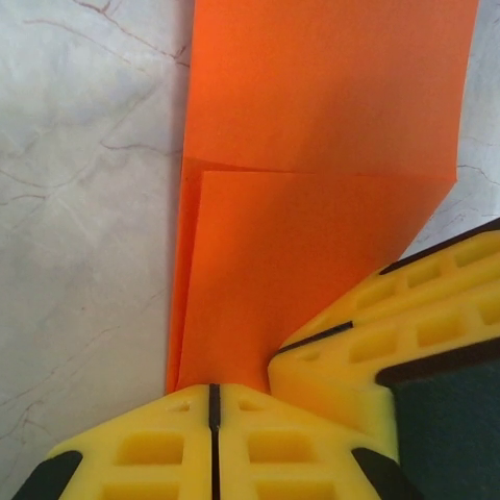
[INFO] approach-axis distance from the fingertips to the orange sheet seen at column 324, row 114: 3.1 cm
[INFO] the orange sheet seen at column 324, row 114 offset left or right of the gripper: Right 2.6 cm
